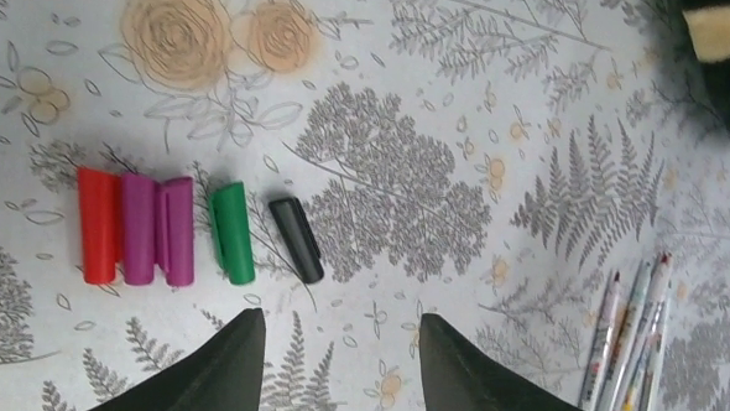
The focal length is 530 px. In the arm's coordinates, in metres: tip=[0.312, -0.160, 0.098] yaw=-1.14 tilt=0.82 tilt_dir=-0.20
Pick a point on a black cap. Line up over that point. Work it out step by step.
Black cap: at (286, 208)
Spot straight below the gripper: (241, 260)
Offset right in the image ≈ 0.021 m
Offset up in the image ≈ 0.019 m
Image right, in the arm's axes = (cos(yaw), sin(yaw)) = (cos(-1.14), sin(-1.14)) = (0.418, -0.909)
Image up, in the arm's axes = (-sin(yaw), cos(yaw)) = (0.909, 0.418)
Move = offset right × image right + offset up × image up = 0.021 × (0.418, -0.909) + 0.019 × (0.909, 0.418) = (0.026, -0.011) m
Goal = tip + move = (0.312, -0.160) + (0.026, -0.011) = (0.338, -0.171) m
Length of the move = √(0.026² + (-0.011)²) = 0.028 m
Lined up before the move (within 0.02 m)? 0.028 ≥ 0.02, so no
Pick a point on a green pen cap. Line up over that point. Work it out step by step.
Green pen cap: at (231, 237)
Spot straight below the gripper: (241, 260)
Offset right in the image ≈ -0.003 m
Offset up in the image ≈ 0.010 m
Image right, in the arm's axes = (cos(yaw), sin(yaw)) = (cos(-1.14), sin(-1.14)) = (0.418, -0.909)
Image up, in the arm's axes = (-sin(yaw), cos(yaw)) = (0.909, 0.418)
Move = offset right × image right + offset up × image up = -0.003 × (0.418, -0.909) + 0.010 × (0.909, 0.418) = (0.008, 0.007) m
Goal = tip + move = (0.312, -0.160) + (0.008, 0.007) = (0.320, -0.153) m
Length of the move = √(0.008² + 0.007²) = 0.011 m
Lined up before the move (within 0.02 m)? 0.011 < 0.02, so yes
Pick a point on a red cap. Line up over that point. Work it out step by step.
Red cap: at (97, 183)
Spot straight below the gripper: (241, 260)
Offset right in the image ≈ -0.050 m
Offset up in the image ≈ 0.034 m
Image right, in the arm's axes = (cos(yaw), sin(yaw)) = (cos(-1.14), sin(-1.14)) = (0.418, -0.909)
Image up, in the arm's axes = (-sin(yaw), cos(yaw)) = (0.909, 0.418)
Move = offset right × image right + offset up × image up = -0.050 × (0.418, -0.909) + 0.034 × (0.909, 0.418) = (0.010, 0.060) m
Goal = tip + move = (0.312, -0.160) + (0.010, 0.060) = (0.322, -0.100) m
Length of the move = √(0.010² + 0.060²) = 0.061 m
Lined up before the move (within 0.02 m)? 0.061 ≥ 0.02, so no
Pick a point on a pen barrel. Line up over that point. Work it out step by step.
Pen barrel: at (136, 186)
Spot straight below the gripper: (241, 260)
Offset right in the image ≈ -0.038 m
Offset up in the image ≈ 0.033 m
Image right, in the arm's axes = (cos(yaw), sin(yaw)) = (cos(-1.14), sin(-1.14)) = (0.418, -0.909)
Image up, in the arm's axes = (-sin(yaw), cos(yaw)) = (0.909, 0.418)
Move = offset right × image right + offset up × image up = -0.038 × (0.418, -0.909) + 0.033 × (0.909, 0.418) = (0.014, 0.048) m
Goal = tip + move = (0.312, -0.160) + (0.014, 0.048) = (0.326, -0.112) m
Length of the move = √(0.014² + 0.048²) = 0.050 m
Lined up before the move (within 0.02 m)? 0.050 ≥ 0.02, so no
